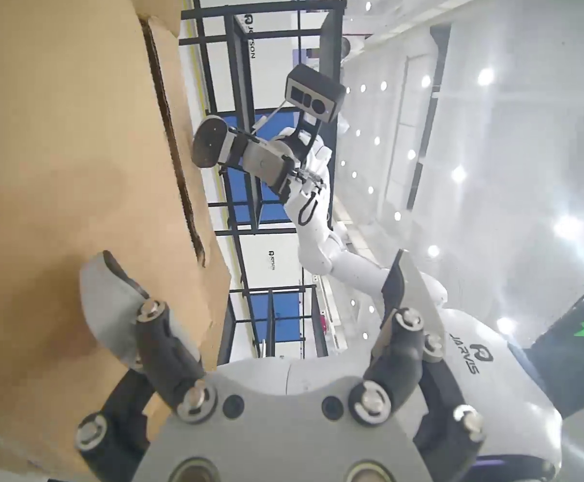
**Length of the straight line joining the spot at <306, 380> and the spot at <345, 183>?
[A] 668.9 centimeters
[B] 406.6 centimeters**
[A] 668.9 centimeters

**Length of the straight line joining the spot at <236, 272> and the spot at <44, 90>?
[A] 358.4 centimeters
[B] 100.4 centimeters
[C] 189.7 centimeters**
[A] 358.4 centimeters

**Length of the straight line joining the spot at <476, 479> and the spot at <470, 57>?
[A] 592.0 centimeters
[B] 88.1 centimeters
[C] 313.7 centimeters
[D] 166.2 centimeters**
[A] 592.0 centimeters

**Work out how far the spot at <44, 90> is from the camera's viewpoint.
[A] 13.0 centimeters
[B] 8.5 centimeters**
[B] 8.5 centimeters

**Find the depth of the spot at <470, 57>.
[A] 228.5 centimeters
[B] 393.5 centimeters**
[B] 393.5 centimeters

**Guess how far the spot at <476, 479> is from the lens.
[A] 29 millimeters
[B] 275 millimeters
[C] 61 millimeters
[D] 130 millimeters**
[B] 275 millimeters

